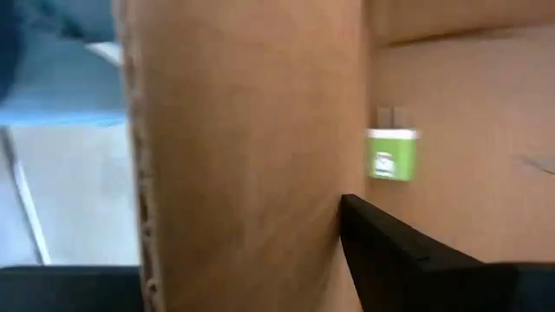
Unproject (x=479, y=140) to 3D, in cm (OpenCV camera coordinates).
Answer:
(16.2, -1.3, 22.3)

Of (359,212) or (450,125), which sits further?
(450,125)

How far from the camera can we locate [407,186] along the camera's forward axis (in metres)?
0.24

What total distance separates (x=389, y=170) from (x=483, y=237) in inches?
3.82

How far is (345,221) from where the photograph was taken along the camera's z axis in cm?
9.5

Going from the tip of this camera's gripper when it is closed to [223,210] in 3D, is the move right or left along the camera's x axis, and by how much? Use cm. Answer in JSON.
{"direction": "left", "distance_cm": 1.9}

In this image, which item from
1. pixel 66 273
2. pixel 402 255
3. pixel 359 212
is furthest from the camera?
pixel 359 212

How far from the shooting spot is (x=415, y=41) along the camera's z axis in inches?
8.81

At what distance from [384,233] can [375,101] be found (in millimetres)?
186

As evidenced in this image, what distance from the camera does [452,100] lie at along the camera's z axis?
0.734ft

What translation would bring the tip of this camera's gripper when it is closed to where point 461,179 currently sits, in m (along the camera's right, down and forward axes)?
(0.143, 0.000, 0.122)

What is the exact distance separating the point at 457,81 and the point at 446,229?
0.12m

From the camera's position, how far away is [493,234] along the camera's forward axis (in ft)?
0.75

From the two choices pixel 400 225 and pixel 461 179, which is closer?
pixel 400 225

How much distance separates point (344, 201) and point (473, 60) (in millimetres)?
197

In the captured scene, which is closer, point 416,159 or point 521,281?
point 521,281

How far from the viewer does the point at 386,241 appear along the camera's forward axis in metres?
0.07

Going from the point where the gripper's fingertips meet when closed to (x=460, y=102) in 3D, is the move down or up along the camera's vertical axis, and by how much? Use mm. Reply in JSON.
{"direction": "up", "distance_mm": 62}

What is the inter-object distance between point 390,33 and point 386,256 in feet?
0.67

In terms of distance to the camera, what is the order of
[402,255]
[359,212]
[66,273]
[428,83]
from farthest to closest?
[428,83] > [359,212] > [402,255] > [66,273]

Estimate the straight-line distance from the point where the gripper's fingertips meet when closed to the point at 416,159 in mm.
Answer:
167

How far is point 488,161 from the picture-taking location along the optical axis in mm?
224

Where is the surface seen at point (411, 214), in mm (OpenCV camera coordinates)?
(117, 50, 242)

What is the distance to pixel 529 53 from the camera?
0.670 feet

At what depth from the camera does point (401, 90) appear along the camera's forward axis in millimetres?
231

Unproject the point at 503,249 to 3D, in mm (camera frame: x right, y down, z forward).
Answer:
(187, 76, 229)
